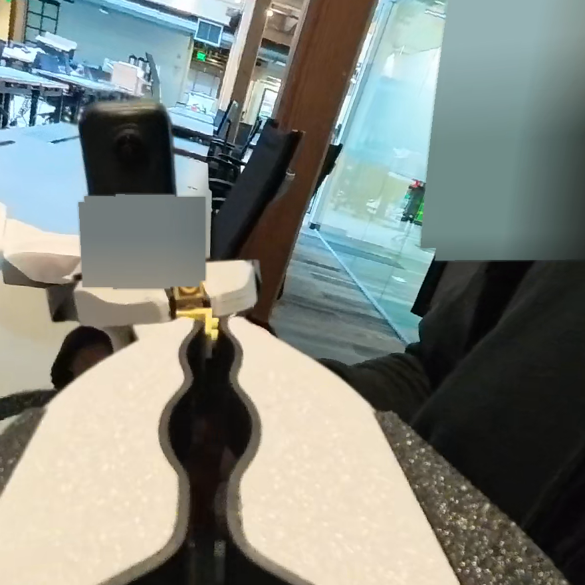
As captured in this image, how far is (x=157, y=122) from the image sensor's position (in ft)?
0.875

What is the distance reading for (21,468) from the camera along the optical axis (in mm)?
74

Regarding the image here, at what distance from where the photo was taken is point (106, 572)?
6.0 cm

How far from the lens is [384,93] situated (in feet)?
17.162

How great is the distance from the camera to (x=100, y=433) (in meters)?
0.082

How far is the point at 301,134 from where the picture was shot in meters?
0.924

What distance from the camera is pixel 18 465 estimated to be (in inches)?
2.91

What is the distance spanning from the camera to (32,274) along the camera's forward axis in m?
0.511
